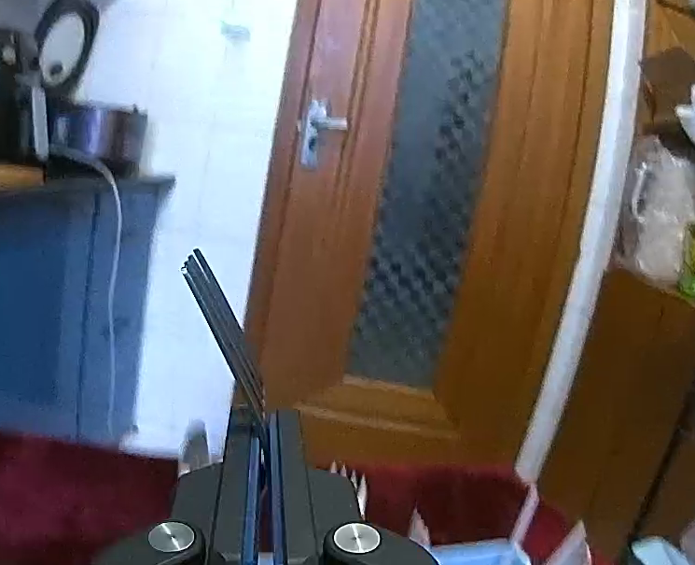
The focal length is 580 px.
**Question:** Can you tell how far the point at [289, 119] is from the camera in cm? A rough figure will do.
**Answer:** It's about 145 cm away.

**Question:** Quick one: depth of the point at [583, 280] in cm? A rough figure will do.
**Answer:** Approximately 151 cm.

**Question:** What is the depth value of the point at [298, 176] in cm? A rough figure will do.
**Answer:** About 147 cm from the camera.

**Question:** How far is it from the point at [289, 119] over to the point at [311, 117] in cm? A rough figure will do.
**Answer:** Close to 6 cm.

